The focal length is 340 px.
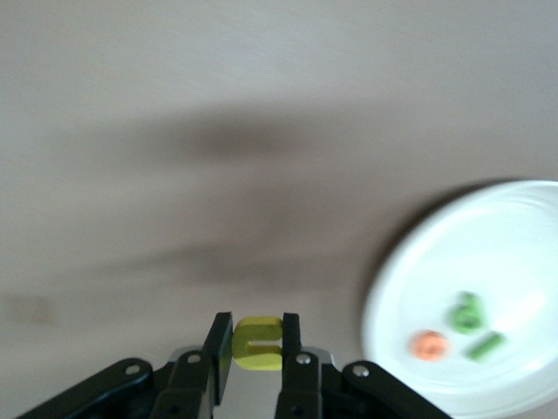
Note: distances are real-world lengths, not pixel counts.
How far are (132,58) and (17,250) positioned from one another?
0.15 metres

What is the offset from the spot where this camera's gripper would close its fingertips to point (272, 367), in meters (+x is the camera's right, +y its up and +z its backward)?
(0.007, -0.009, 0.016)

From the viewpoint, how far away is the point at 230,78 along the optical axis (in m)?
0.20

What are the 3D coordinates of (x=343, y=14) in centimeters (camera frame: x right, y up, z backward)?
(3.6, 11.4, -19.4)

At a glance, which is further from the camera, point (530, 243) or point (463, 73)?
point (530, 243)

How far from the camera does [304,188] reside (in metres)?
0.23

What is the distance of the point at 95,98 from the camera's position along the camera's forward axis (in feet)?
0.65

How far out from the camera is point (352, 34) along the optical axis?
0.650 feet

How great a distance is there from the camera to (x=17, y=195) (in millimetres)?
211

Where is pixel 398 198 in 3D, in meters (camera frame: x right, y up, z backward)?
(0.081, 0.008, -0.232)

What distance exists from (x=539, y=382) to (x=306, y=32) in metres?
0.32

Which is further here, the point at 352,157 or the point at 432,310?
the point at 432,310

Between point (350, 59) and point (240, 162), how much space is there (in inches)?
3.63

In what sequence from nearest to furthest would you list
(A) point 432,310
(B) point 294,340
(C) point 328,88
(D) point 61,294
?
1. (B) point 294,340
2. (C) point 328,88
3. (D) point 61,294
4. (A) point 432,310

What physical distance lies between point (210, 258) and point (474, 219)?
0.19 m

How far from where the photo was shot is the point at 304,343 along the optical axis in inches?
10.42

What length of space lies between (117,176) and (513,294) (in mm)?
301

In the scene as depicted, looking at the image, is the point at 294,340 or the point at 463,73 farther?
the point at 463,73

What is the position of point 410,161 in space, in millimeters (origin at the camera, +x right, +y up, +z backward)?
(86, 33, -225)

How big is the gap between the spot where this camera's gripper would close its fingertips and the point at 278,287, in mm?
84

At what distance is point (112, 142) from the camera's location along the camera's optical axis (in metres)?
0.21

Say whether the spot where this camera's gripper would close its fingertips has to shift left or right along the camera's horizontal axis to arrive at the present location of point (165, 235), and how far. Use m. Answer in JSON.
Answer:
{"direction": "left", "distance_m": 0.068}

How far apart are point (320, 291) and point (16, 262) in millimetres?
211

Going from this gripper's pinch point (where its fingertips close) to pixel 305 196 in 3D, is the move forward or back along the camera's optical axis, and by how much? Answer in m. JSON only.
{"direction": "forward", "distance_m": 0.063}

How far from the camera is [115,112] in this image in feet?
0.66

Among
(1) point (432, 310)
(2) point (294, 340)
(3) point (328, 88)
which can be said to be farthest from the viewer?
(1) point (432, 310)

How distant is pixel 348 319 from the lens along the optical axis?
0.854 feet
